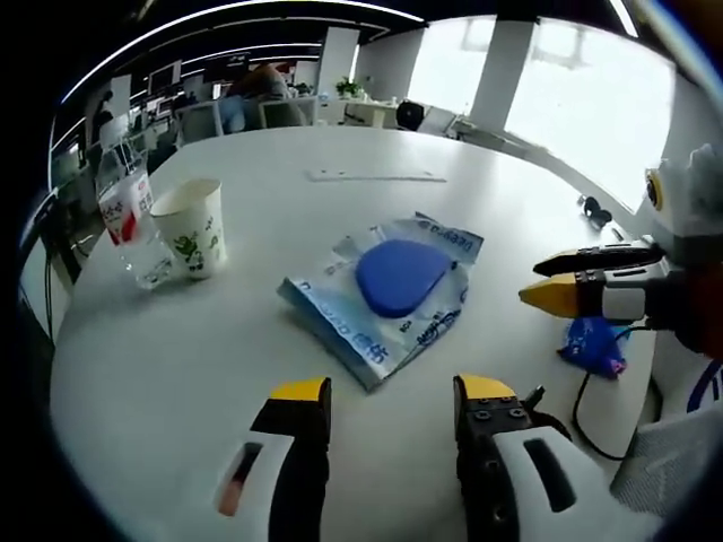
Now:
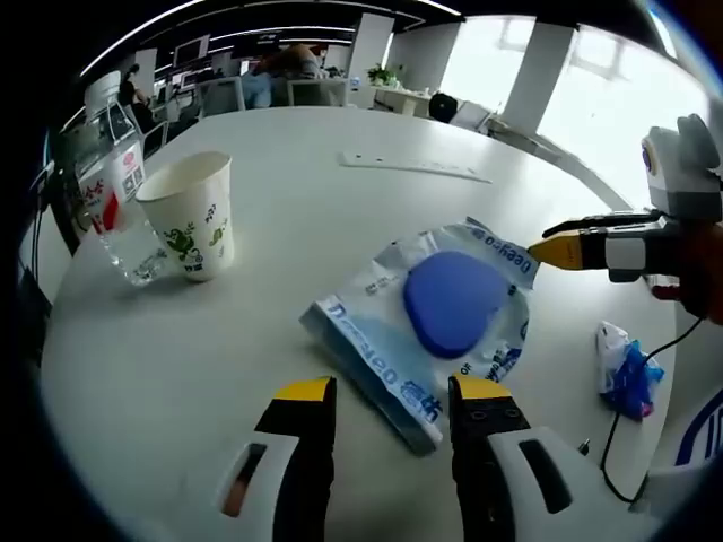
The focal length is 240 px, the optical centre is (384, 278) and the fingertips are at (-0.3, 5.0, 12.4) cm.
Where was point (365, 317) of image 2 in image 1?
[325, 290]
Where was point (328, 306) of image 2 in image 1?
[297, 282]
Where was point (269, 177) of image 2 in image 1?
[250, 196]
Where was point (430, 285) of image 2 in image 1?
[379, 265]
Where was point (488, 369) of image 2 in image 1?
[428, 325]
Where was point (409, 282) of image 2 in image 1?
[361, 264]
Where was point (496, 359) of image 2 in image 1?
[436, 317]
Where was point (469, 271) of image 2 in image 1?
[413, 253]
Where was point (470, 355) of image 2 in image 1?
[412, 315]
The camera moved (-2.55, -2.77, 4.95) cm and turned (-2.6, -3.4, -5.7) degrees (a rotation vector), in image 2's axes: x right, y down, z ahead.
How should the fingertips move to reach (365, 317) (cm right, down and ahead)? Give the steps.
Match in image 1: (325, 290)
Lens distortion: small
Without the rotation = (325, 290) rotated by (2.6, 3.4, 5.7) degrees = (340, 274)
Shift in y = 274 - 317 = -43 px
Pixels from centre = 274 - 278 = -4 px
Depth = (focal length * move down - pixels from centre * move ahead) / shift = (240 * (-2.77) - (-4) * 4.95) / (-43) = (-664.8 - (-19.8)) / (-43) = -645 / (-43) = 15.0 cm
Right of the camera = (x - centre x) * depth / focal length = (365 - 384) * 15.0 / 240 = -1.2 cm
Down from the camera = (y - centre y) * depth / focal length = (317 - 278) * 15.0 / 240 = 2.4 cm
From the fingertips = (right, down, depth) - fingertips = (-1.2, 2.4, 15.0) - (-0.3, 5.0, 12.4) = (-0.9, -2.6, 2.6) cm
Between the fingers? no
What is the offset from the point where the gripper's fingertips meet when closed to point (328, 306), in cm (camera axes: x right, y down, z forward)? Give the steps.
Match in image 1: (297, 282)
Lens distortion: small
Without the rotation = (297, 282) rotated by (2.6, 3.4, 5.7) degrees = (313, 263)
Shift in y = 263 - 306 = -43 px
Pixels from centre = 263 - 278 = -15 px
Depth = (focal length * move down - pixels from centre * move ahead) / shift = (240 * (-2.77) - (-15) * 4.95) / (-43) = (-664.8 - (-74.25)) / (-43) = -590.55 / (-43) = 13.7 cm
Right of the camera = (x - centre x) * depth / focal length = (328 - 384) * 13.7 / 240 = -3.2 cm
Down from the camera = (y - centre y) * depth / focal length = (306 - 278) * 13.7 / 240 = 1.6 cm
From the fingertips = (right, down, depth) - fingertips = (-3.2, 1.6, 13.7) - (-0.3, 5.0, 12.4) = (-2.9, -3.4, 1.3) cm
Between the fingers? no
